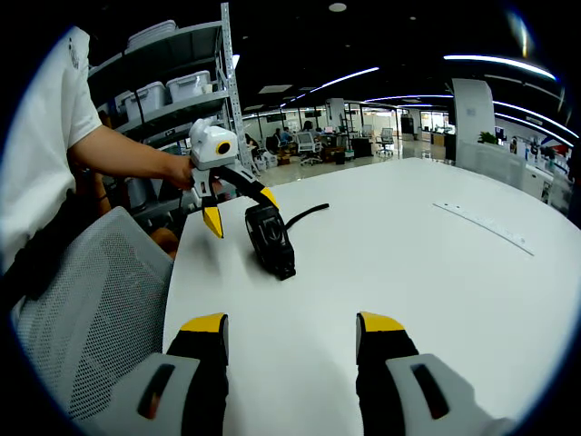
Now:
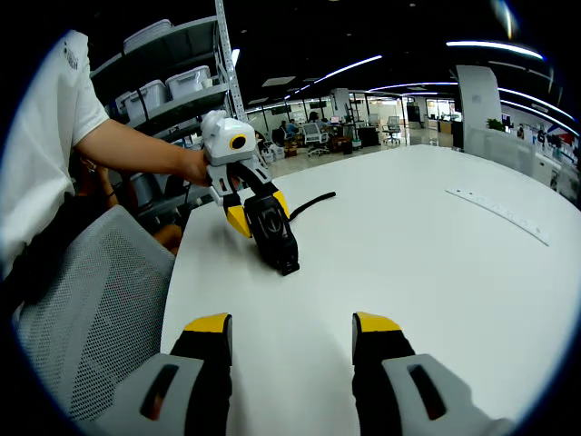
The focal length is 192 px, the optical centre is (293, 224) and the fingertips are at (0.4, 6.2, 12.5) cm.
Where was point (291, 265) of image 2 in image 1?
[288, 271]
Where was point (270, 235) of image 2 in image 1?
[270, 243]
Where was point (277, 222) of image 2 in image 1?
[277, 230]
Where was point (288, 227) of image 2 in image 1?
[286, 235]
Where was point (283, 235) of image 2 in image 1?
[282, 243]
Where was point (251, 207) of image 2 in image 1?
[252, 216]
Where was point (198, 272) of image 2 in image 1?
[197, 275]
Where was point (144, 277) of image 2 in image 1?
[144, 278]
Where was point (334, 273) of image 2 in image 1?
[328, 279]
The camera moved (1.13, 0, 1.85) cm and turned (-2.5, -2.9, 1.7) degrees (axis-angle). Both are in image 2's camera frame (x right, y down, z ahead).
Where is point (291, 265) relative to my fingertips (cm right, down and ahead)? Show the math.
Match in image 1: (288, 271)
Lens distortion: small
With the camera's turn undone = (288, 271) rotated by (2.5, 2.9, -1.7) degrees = (299, 262)
Parallax in x = 299 - 291 = 8 px, too small to triangulate
Depth ≈ 23.1 cm
Right of the camera ≈ -0.3 cm
Down from the camera ≈ 5.1 cm
Offset = (right, down, depth) - fingertips = (-0.3, 5.1, 23.1) - (0.4, 6.2, 12.5) = (-0.7, -1.1, 10.6) cm
Would closing now pinch that exact spot? no
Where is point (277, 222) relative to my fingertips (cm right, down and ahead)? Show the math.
Match in image 1: (277, 230)
Lens distortion: small
With the camera's turn undone = (277, 230) rotated by (2.5, 2.9, -1.7) degrees = (287, 222)
Parallax in x = 287 - 277 = 10 px
Pixels from centre = 287 - 293 = -6 px
Depth = (focal length × move right - pixels from centre × move ahead) / parallax = (192 × 1.13 - (-6) × 1.85) / 10 = (216.96 - (-11.1)) / 10 = 228.06 / 10 = 22.8 cm
Right of the camera = (x - centre x) × depth / focal length = (277 - 293) × 22.8 / 192 = -1.9 cm
Down from the camera = (y - centre y) × depth / focal length = (222 - 224) × 22.8 / 192 = -0.2 cm
Offset = (right, down, depth) - fingertips = (-1.9, -0.2, 22.8) - (0.4, 6.2, 12.5) = (-2.3, -6.4, 10.3) cm
Would closing now pinch that exact spot? no
